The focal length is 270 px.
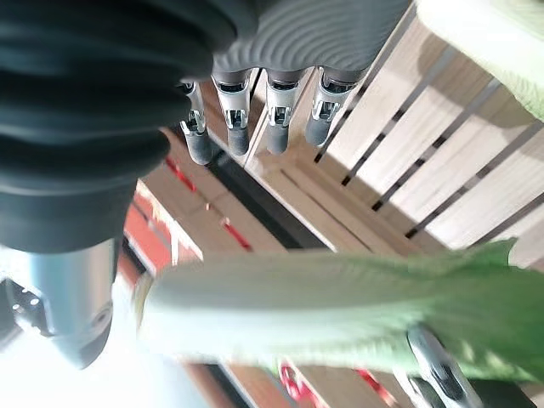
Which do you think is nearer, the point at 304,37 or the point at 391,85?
the point at 304,37

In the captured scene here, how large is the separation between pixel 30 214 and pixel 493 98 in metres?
0.548

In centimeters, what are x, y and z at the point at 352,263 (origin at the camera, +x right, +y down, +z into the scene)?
(8.1, 3.9, 23.2)

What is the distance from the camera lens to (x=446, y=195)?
0.476m

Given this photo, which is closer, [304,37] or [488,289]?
[304,37]

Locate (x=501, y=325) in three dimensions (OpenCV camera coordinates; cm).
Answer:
(21.3, 9.4, 23.6)

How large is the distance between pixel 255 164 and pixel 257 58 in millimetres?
472

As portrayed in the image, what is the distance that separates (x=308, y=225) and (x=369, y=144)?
0.201 meters

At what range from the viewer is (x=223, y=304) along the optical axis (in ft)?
0.342

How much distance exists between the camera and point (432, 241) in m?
0.517

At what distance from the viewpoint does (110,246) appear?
69 mm

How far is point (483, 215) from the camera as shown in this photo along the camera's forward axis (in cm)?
44.9

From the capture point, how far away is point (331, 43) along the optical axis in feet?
0.268

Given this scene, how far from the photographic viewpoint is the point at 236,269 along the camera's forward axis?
4.43 inches

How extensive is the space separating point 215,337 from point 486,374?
0.254 m

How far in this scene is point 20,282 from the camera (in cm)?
6.1

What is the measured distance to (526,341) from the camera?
23.0 cm

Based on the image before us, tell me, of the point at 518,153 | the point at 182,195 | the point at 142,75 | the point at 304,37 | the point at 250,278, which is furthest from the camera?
the point at 182,195

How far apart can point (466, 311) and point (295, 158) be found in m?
0.451

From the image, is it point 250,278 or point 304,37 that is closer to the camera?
point 304,37

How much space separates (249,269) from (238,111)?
0.312ft

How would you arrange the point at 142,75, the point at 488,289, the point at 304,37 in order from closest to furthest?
the point at 142,75
the point at 304,37
the point at 488,289

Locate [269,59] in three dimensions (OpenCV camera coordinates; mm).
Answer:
(3, -50, 85)
